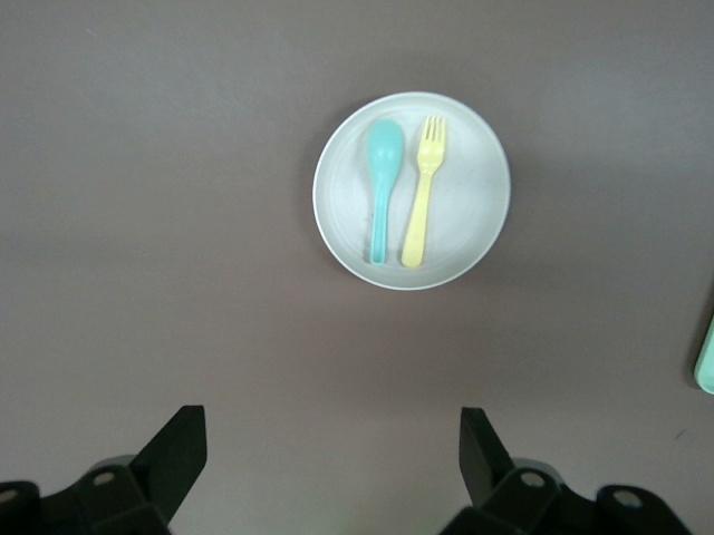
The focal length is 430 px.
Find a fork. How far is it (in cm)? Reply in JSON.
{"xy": [430, 156], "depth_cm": 42.8}
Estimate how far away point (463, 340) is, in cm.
50.4
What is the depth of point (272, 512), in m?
0.571
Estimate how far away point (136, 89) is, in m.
0.403
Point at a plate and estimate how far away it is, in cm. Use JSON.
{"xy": [470, 201], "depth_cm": 45.2}
